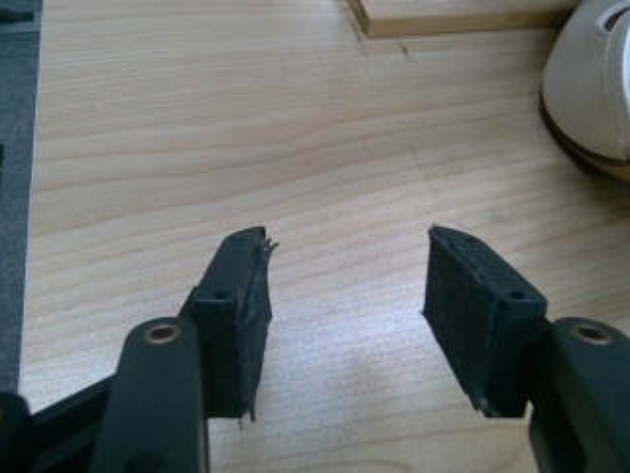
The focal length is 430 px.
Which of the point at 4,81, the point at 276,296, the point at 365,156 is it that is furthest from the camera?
the point at 4,81

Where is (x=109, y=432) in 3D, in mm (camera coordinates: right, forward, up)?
(-24, 49, -23)

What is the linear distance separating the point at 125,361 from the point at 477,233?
13.6 cm

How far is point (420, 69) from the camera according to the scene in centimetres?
20.8

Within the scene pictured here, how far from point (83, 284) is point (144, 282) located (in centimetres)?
1.9

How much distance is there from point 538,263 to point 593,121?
0.188 feet

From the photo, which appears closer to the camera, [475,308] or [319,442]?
[475,308]

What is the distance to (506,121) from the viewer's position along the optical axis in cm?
19.6

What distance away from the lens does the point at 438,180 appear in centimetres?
17.4

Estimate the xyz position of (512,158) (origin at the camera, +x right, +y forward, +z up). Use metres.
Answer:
(0.084, 0.184, 0.033)

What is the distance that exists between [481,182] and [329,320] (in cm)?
8.8

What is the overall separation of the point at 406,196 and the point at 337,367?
73mm

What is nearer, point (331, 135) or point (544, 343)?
point (544, 343)

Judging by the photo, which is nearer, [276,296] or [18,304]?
[276,296]

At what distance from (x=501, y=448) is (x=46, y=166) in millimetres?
182

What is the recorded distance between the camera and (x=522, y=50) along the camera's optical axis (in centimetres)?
22.6

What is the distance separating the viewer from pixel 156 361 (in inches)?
2.42

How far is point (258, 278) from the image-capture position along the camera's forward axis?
9.0 centimetres

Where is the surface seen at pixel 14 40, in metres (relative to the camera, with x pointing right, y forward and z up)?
(-0.868, 1.201, 0.566)

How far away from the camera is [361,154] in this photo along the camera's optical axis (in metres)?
0.176

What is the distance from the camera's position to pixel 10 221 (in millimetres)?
910

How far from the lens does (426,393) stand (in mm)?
130

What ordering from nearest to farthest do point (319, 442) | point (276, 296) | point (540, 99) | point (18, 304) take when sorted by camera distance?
point (319, 442) < point (276, 296) < point (540, 99) < point (18, 304)
